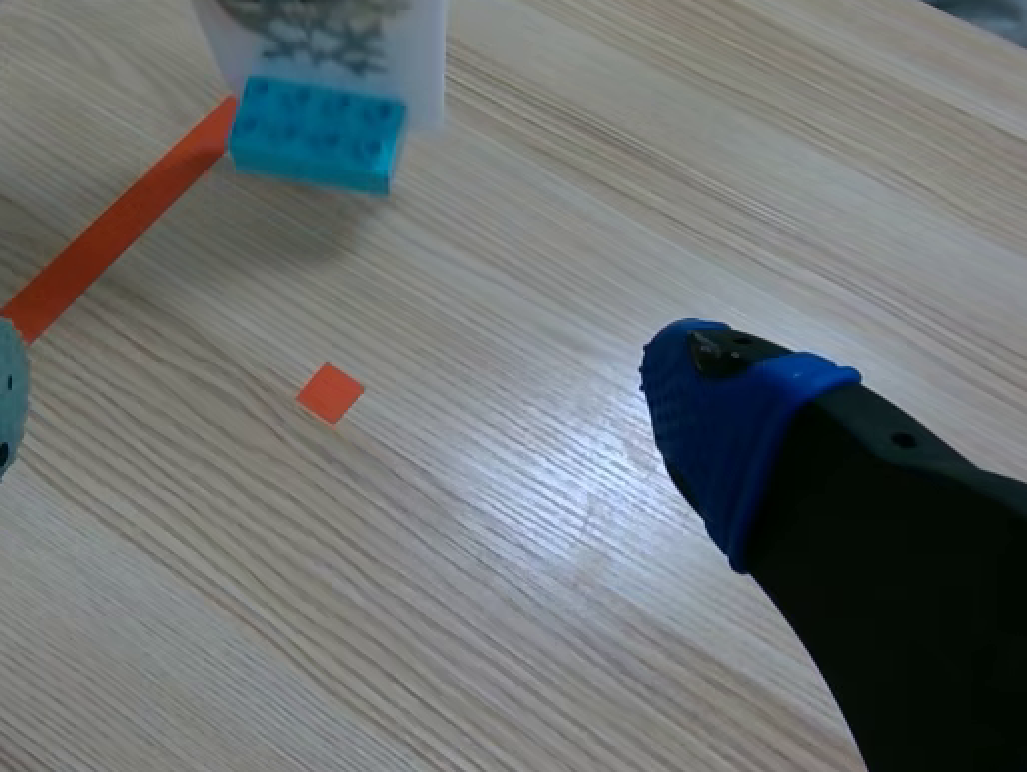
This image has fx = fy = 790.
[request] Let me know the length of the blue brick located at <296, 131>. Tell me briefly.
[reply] The maximum extent of the blue brick located at <296, 131> is roughly 6.5 centimeters.
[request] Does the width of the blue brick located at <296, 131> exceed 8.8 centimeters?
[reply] no
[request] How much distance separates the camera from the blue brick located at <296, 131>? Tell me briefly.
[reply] In camera coordinates, the blue brick located at <296, 131> has a depth of 29.8 centimeters.
